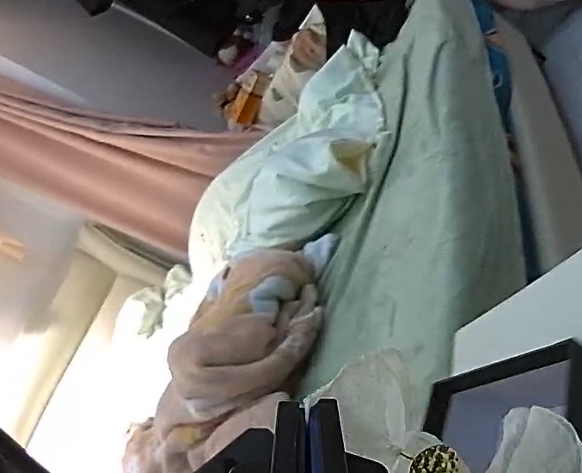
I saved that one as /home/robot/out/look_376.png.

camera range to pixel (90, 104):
2.1m
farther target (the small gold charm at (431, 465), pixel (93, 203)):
Pixel (93, 203)
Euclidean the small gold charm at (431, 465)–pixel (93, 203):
2.4m
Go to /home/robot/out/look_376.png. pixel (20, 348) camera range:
2.1m
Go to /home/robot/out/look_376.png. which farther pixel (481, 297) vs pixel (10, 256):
Pixel (10, 256)
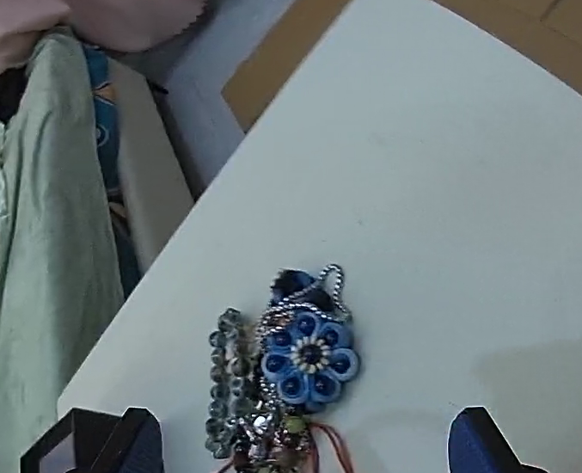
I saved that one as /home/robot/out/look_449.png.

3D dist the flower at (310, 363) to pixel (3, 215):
0.9m
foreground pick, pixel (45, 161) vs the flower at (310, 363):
The flower at (310, 363)
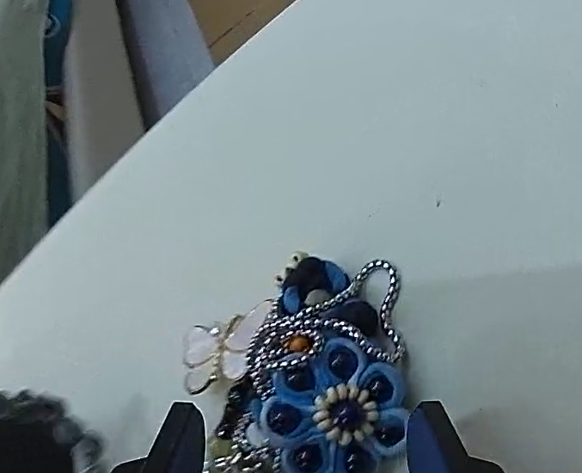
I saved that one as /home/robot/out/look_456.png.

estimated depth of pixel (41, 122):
0.6m
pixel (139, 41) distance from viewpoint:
1.2m
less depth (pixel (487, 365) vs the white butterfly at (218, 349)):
Pixel (487, 365)
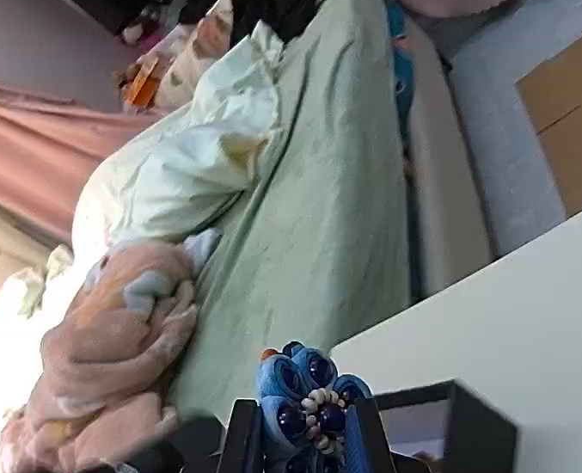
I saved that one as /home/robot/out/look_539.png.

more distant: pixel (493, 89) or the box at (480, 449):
Pixel (493, 89)
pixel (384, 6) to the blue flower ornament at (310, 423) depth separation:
1.1m
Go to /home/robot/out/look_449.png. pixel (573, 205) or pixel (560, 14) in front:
Pixel (573, 205)
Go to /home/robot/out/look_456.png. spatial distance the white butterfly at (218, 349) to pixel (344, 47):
0.1m
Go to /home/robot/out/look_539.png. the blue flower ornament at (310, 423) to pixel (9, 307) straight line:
2.1m
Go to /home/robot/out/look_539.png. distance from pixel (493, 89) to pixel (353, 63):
0.6m
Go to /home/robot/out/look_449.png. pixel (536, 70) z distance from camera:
0.2m
